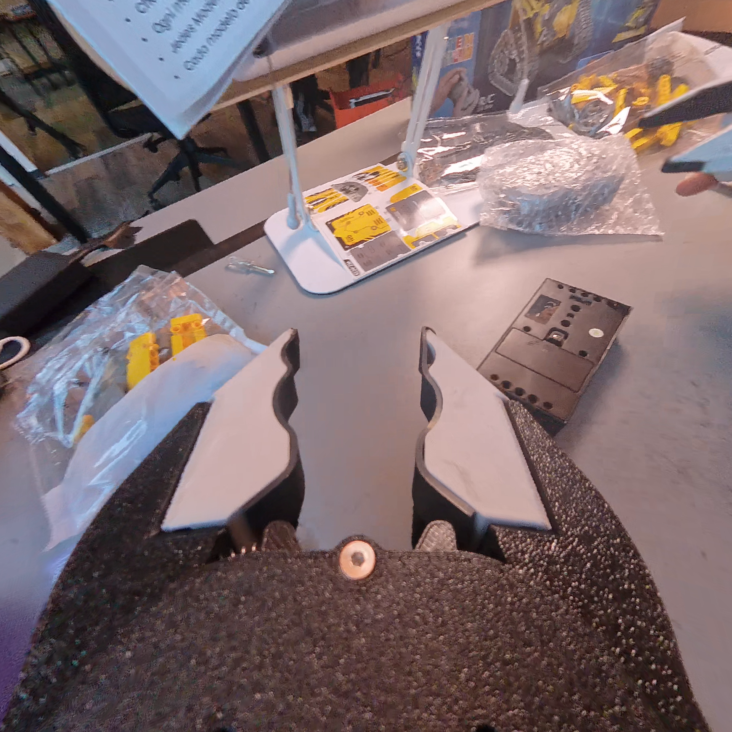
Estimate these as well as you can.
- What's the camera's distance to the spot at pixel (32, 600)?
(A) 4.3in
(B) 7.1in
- B
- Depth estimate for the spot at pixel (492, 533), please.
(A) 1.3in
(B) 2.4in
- B
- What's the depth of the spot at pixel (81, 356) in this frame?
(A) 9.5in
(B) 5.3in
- A
